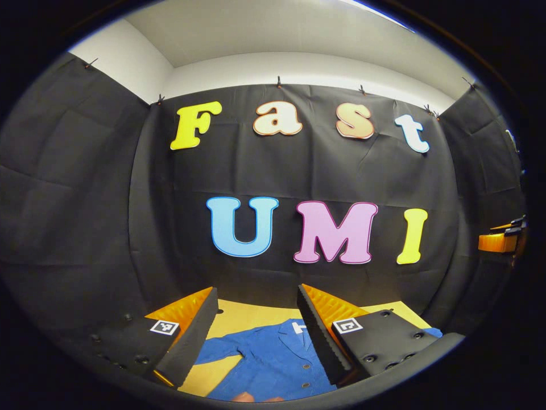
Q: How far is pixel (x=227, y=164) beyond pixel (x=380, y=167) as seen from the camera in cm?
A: 12.3 centimetres.
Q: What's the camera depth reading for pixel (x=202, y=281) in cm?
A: 83.8 centimetres.
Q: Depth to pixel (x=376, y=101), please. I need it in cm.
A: 68.4 centimetres.
